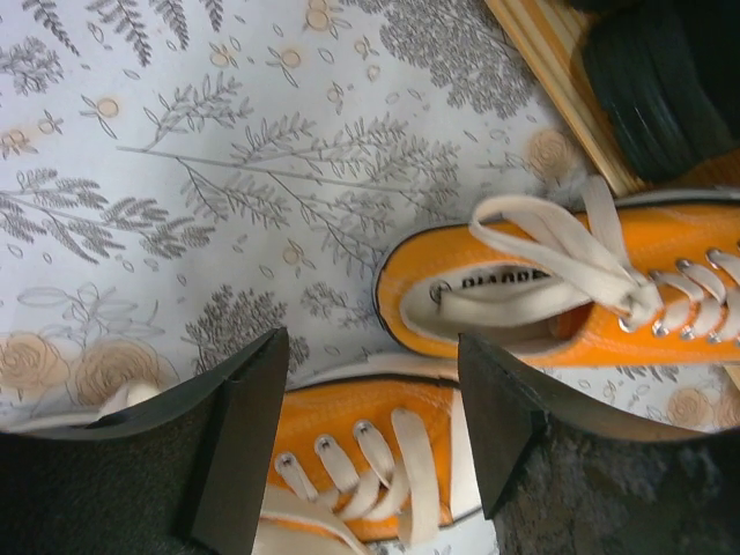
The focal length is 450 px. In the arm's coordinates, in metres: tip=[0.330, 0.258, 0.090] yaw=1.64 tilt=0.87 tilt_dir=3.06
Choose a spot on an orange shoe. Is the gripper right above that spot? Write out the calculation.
Orange shoe: at (633, 282)
Going straight down, the gripper lands at: (345, 316)
Error right in the image ≈ 0.097 m
Error up in the image ≈ 0.018 m
Image right, in the arm's axes = (cos(yaw), sin(yaw)) = (cos(1.64), sin(1.64)) = (-0.069, 0.998)
Image up, in the arm's axes = (-sin(yaw), cos(yaw)) = (-0.998, -0.069)
Move = error right × image right + error up × image up = 0.097 × (-0.069, 0.998) + 0.018 × (-0.998, -0.069) = (-0.025, 0.096) m
New position = tip + move = (0.330, 0.258) + (-0.025, 0.096) = (0.305, 0.354) m
Distance to move = √((-0.025)² + 0.096²) = 0.099 m
Lined up (within 0.02 m)? 0.099 ≥ 0.02, so no
